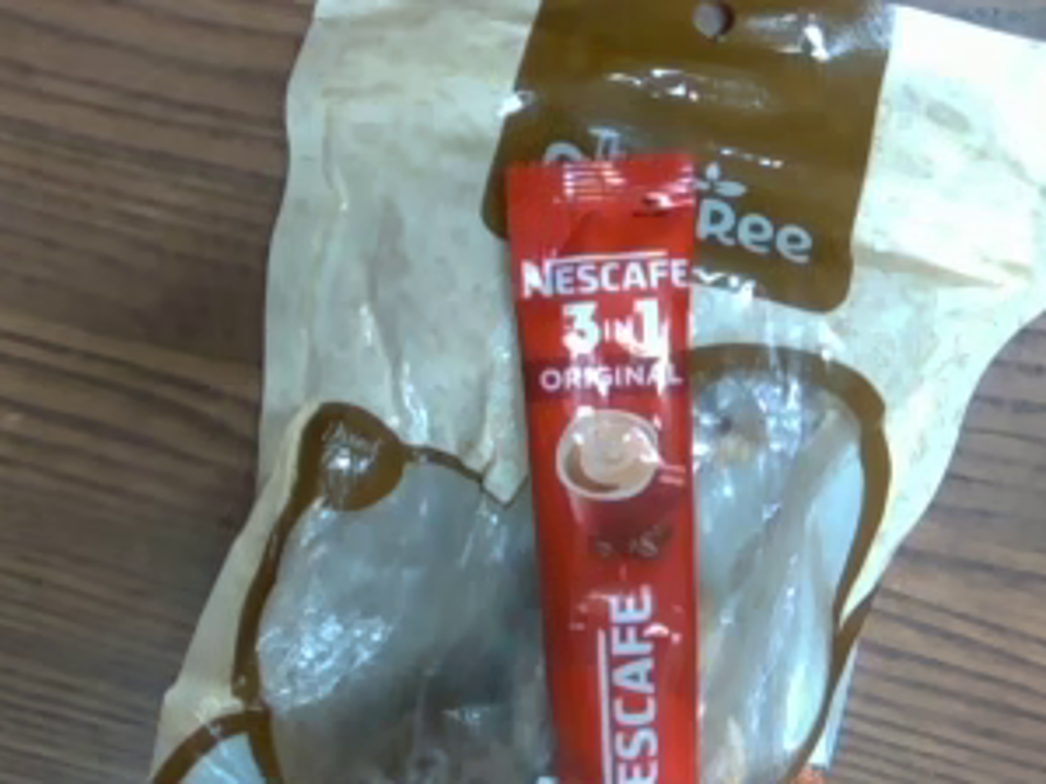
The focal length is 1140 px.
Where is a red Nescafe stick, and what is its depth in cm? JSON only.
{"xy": [596, 211], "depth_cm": 20.1}
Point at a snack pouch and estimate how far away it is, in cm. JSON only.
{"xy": [883, 131], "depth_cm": 21.7}
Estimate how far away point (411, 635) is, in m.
0.23
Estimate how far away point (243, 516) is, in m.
0.25
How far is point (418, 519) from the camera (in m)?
0.23
